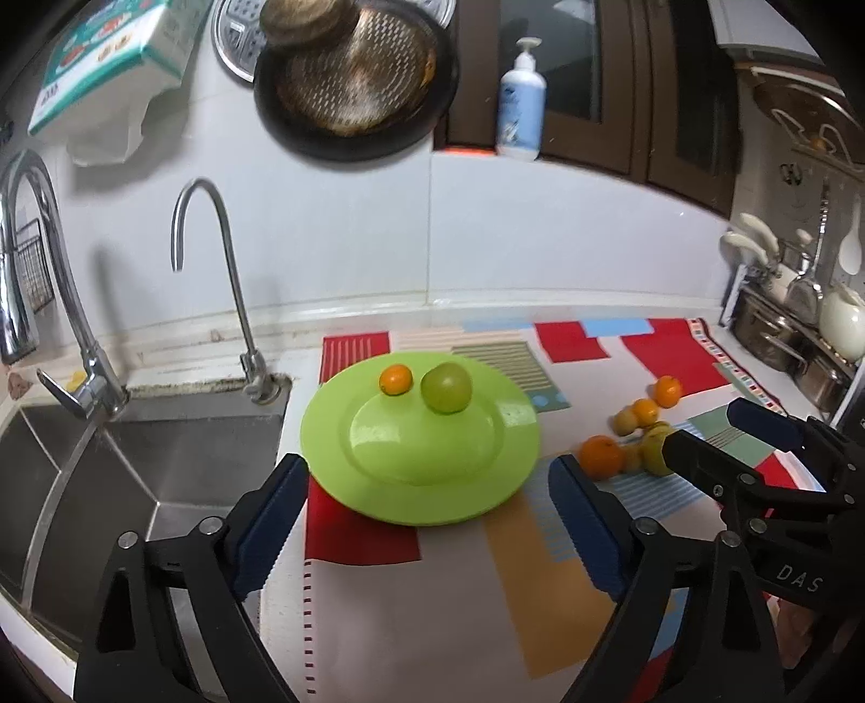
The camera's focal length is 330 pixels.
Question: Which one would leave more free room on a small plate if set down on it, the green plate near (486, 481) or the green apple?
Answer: The green apple.

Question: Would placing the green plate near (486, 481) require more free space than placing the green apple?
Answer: Yes.

